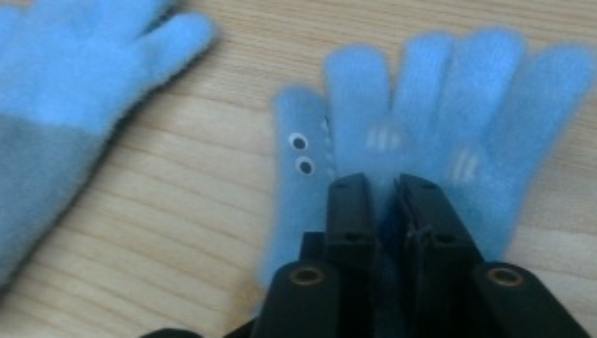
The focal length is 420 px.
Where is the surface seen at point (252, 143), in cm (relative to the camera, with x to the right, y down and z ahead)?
(-1.4, -0.8, 13.3)

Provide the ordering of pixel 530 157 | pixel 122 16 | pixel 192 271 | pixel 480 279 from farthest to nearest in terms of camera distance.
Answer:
1. pixel 122 16
2. pixel 192 271
3. pixel 530 157
4. pixel 480 279

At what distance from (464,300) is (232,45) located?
11.7cm

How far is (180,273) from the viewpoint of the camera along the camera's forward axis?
0.119 metres

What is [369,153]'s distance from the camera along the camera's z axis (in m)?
0.100

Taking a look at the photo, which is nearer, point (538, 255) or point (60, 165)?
point (538, 255)

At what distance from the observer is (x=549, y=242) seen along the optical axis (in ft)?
0.350

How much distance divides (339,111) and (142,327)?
7.8 centimetres

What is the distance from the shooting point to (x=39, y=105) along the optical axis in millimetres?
134

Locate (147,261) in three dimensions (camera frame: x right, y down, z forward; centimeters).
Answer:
(-4.2, 2.6, 12.2)

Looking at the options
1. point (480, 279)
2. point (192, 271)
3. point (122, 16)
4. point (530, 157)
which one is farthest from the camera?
point (122, 16)

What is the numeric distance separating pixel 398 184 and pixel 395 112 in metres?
0.021

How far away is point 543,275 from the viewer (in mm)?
103

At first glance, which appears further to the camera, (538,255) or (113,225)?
(113,225)

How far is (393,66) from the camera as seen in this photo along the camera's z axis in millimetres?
133

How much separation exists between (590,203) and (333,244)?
0.275ft

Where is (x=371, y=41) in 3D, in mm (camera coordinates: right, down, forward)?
(25, -43, 143)

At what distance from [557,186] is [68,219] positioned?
144mm

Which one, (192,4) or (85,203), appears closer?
(85,203)

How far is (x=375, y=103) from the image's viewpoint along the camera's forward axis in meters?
0.107

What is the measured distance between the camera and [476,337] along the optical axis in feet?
0.207

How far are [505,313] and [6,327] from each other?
0.128 m

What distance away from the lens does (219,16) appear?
158 mm
